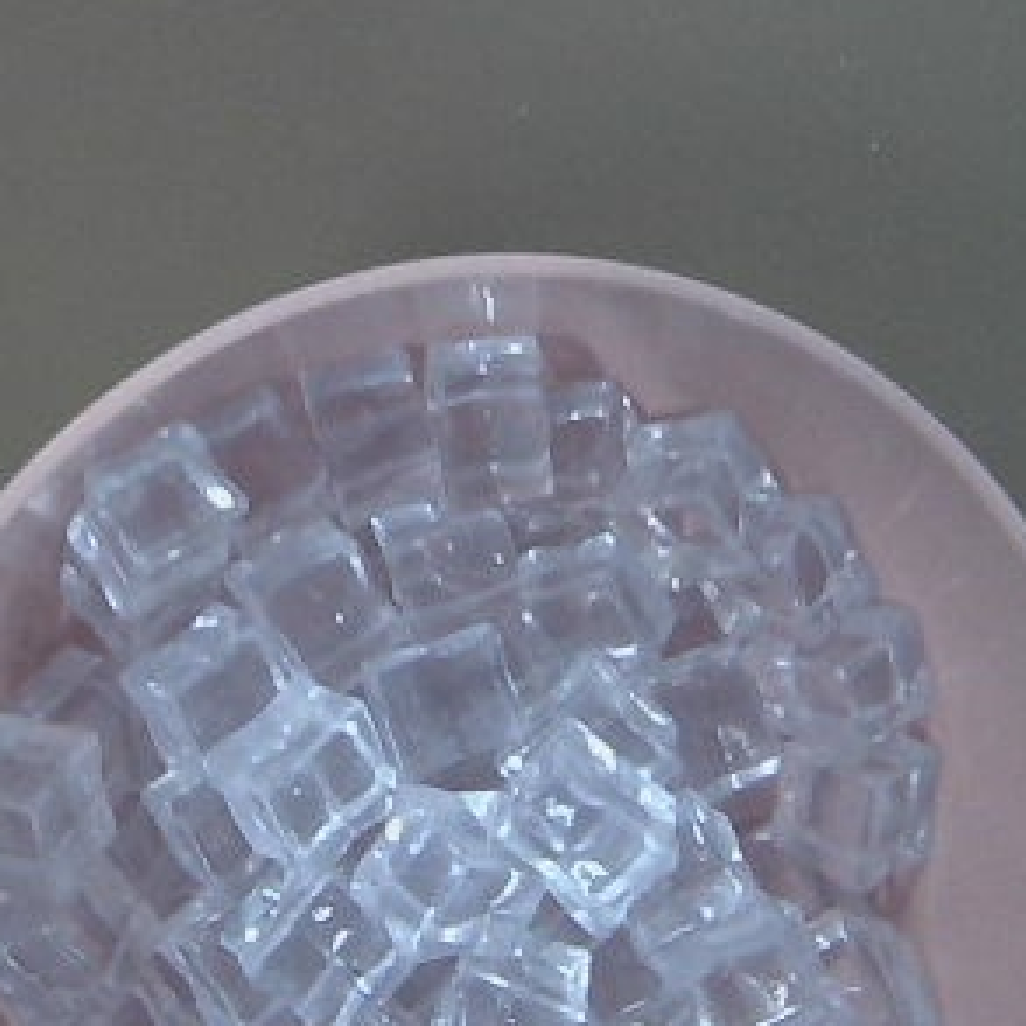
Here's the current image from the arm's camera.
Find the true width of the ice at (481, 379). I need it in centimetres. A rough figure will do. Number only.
2

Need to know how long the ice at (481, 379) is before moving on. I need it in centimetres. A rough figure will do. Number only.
3

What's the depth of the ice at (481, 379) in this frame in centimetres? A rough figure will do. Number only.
27

